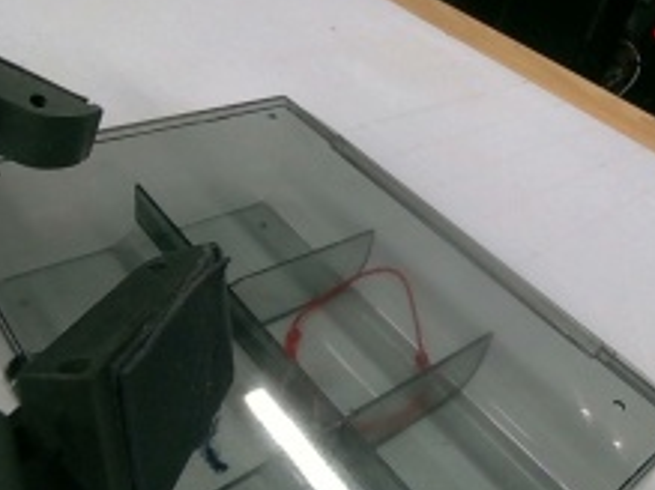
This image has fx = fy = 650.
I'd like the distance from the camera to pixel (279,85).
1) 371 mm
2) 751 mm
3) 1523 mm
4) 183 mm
1
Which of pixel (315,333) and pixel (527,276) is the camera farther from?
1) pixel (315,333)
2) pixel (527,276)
2
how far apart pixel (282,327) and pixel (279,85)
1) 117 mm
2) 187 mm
2
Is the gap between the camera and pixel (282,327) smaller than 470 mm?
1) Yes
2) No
1
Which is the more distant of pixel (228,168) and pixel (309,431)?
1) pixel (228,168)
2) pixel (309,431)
1
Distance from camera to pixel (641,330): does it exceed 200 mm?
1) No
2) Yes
2
